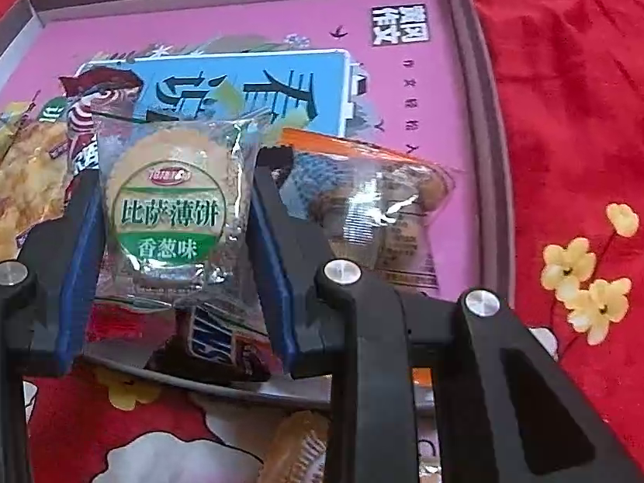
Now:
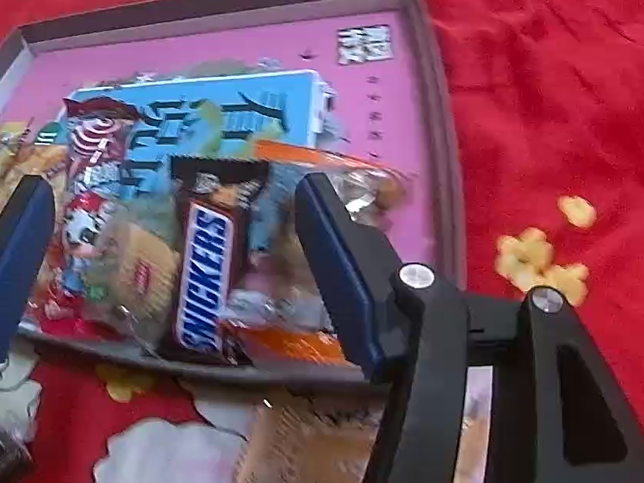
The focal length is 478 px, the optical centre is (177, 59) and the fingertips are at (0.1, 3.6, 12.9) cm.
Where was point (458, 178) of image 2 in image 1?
[507, 178]
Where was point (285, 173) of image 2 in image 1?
[314, 164]
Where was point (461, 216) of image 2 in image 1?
[511, 220]
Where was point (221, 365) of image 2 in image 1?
[236, 378]
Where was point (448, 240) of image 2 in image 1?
[493, 246]
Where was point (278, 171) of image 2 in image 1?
[306, 161]
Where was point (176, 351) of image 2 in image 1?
[185, 360]
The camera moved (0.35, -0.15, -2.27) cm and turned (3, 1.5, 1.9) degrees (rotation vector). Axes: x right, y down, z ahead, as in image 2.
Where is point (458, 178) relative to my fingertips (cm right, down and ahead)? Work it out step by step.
Same point in image 1: (507, 178)
Lens distortion: too large to triangulate
Estimated depth ≈ 14.6 cm
Right of the camera ≈ 10.0 cm
Down from the camera ≈ 4.3 cm
From the fingertips = (right, down, depth) - fingertips = (10.0, 4.3, 14.6) - (0.1, 3.6, 12.9) = (9.9, 0.7, 1.7) cm
Is that point where the fingertips would close? no
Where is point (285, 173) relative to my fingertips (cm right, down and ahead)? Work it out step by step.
Same point in image 1: (314, 164)
Lens distortion: too large to triangulate
Estimated depth ≈ 17.1 cm
Right of the camera ≈ 4.0 cm
Down from the camera ≈ 4.2 cm
From the fingertips = (right, down, depth) - fingertips = (4.0, 4.2, 17.1) - (0.1, 3.6, 12.9) = (3.9, 0.6, 4.2) cm
Is that point where the fingertips would close? no
